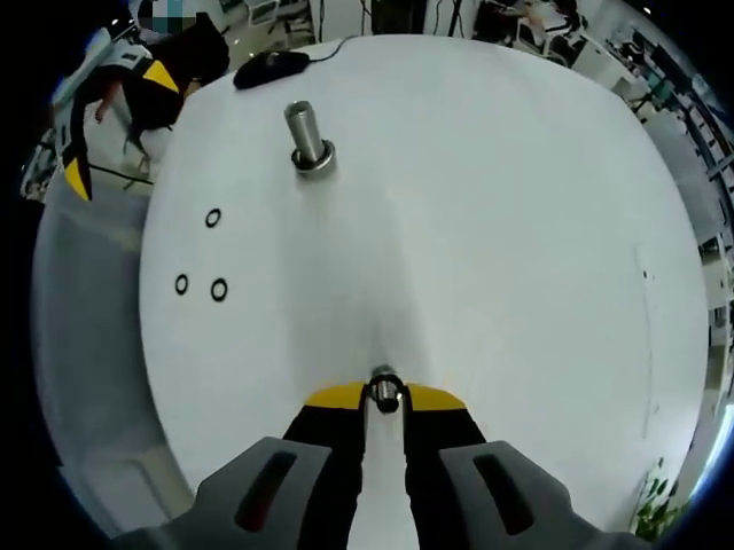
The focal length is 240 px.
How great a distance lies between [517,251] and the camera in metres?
0.17

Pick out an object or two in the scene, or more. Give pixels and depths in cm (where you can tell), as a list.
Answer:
- large steel bolt (307,136): 13.9 cm
- small bolt (387,393): 11.5 cm
- black mouse (270,68)

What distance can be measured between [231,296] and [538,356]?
240mm

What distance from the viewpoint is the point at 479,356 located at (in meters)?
0.15

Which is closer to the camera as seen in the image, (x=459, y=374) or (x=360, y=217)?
(x=459, y=374)

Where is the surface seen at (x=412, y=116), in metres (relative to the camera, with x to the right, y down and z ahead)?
(0.035, -0.160, 0.196)

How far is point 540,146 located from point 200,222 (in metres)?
0.36

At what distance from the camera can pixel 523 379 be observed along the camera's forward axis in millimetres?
148

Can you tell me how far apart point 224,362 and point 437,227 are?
19.1 centimetres

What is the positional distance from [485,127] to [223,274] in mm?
279

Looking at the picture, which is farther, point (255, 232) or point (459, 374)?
point (255, 232)

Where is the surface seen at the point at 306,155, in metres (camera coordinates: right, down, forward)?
(-0.051, -0.092, 0.158)

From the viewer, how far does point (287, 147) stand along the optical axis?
19.0 cm

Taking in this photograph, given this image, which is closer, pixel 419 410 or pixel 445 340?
pixel 419 410

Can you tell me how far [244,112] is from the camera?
205mm

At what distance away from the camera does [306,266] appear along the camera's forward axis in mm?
166

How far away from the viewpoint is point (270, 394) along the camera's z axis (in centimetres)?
14.8

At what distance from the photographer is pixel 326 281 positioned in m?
0.16
